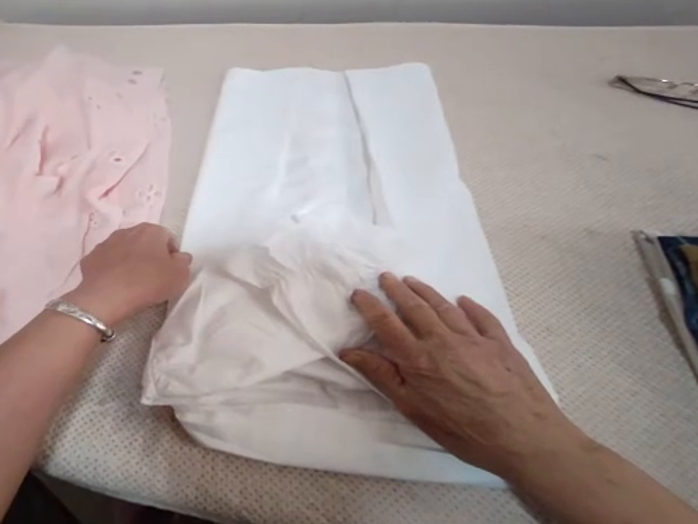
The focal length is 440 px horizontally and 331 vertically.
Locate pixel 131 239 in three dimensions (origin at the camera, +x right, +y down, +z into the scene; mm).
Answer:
(-164, -20, 319)

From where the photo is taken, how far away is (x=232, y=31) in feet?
1.98

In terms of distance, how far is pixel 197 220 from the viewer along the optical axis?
0.43 m

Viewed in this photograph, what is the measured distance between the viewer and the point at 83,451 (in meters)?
0.32

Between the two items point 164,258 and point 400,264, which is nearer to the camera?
point 164,258

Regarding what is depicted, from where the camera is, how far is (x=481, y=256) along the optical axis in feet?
1.56

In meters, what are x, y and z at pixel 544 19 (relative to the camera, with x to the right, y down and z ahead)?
(0.274, -0.479, 0.749)

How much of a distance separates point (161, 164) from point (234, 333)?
0.27 m

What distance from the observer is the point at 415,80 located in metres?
0.60

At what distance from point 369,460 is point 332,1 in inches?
30.99

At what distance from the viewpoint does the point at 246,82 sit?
55.5cm

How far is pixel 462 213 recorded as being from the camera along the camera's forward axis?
19.25 inches

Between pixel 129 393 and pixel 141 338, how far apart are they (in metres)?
0.06

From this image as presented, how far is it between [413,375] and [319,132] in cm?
35.2

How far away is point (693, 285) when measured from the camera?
48.5cm

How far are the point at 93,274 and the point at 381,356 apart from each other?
0.758 ft

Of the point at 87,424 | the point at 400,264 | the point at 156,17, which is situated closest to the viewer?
the point at 87,424

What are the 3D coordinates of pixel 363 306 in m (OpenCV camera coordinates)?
(0.007, 0.048, 0.409)

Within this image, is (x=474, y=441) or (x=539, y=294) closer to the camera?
(x=474, y=441)

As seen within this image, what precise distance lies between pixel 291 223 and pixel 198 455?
9.99 inches

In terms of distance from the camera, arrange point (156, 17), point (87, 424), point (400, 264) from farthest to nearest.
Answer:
1. point (156, 17)
2. point (400, 264)
3. point (87, 424)

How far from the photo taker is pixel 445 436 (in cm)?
35.9
